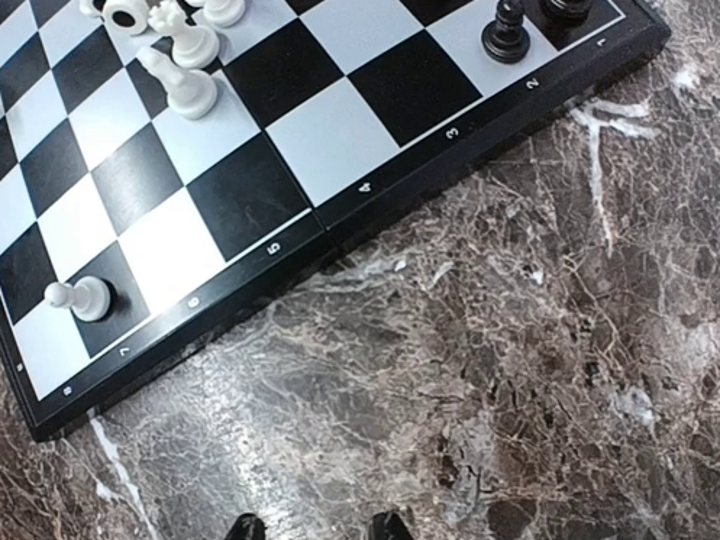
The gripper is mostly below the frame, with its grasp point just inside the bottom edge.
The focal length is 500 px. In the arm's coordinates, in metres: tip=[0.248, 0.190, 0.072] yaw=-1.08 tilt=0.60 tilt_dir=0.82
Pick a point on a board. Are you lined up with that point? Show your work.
Board: pixel (362, 93)
Going straight down, the gripper lands at: (361, 465)
Gap right in the picture ≈ 0.005 m
Gap up in the picture ≈ 0.118 m
Picture right, in the arm's axes = (cos(yaw), sin(yaw)) = (cos(-1.08), sin(-1.08)) = (0.471, -0.882)
Picture up, in the arm's axes = (-sin(yaw), cos(yaw)) = (0.882, 0.471)
Move = gap right × picture right + gap up × picture up = 0.005 × (0.471, -0.882) + 0.118 × (0.882, 0.471) = (0.106, 0.051) m
Target = tip + move = (0.248, 0.190) + (0.106, 0.051) = (0.354, 0.241) m
Length of the move = √(0.106² + 0.051²) = 0.118 m
Lined up (within 0.02 m)? 0.118 ≥ 0.02, so no
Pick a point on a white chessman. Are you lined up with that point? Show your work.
White chessman: pixel (194, 44)
Going straight down, the gripper lands at: (361, 465)
Gap right in the picture ≈ -0.051 m
Gap up in the picture ≈ 0.143 m
Picture right, in the arm's axes = (cos(yaw), sin(yaw)) = (cos(-1.08), sin(-1.08)) = (0.471, -0.882)
Picture up, in the arm's axes = (-sin(yaw), cos(yaw)) = (0.882, 0.471)
Move = gap right × picture right + gap up × picture up = -0.051 × (0.471, -0.882) + 0.143 × (0.882, 0.471) = (0.102, 0.112) m
Target = tip + move = (0.248, 0.190) + (0.102, 0.112) = (0.350, 0.302) m
Length of the move = √(0.102² + 0.112²) = 0.151 m
Lined up (within 0.02 m)? 0.151 ≥ 0.02, so no
